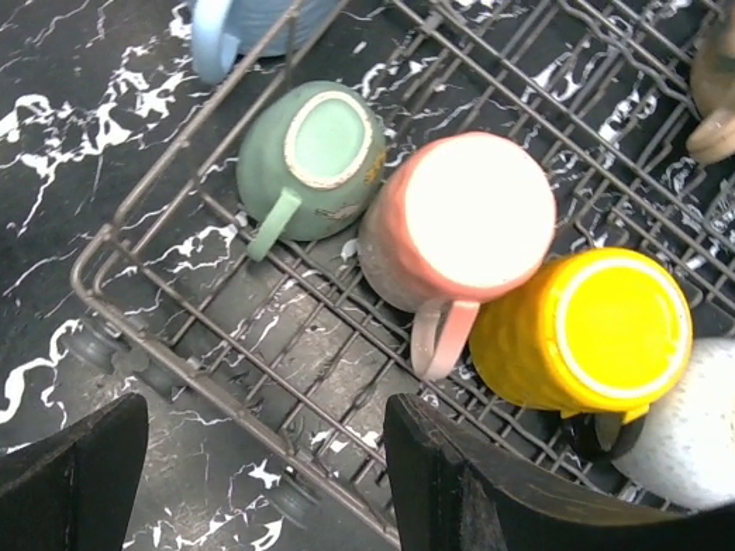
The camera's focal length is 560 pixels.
- the green cup @ column 310, row 166 width: 8.7 cm.
- width of the glossy mauve ceramic mug @ column 456, row 230: 10.8 cm.
- the ribbed blue mug @ column 237, row 31 distance from the green cup @ column 310, row 166: 12.2 cm.
- closer: the green cup @ column 310, row 166 or the ribbed blue mug @ column 237, row 31: The green cup.
- the glossy mauve ceramic mug @ column 456, row 230 z-depth: 26.0 cm.
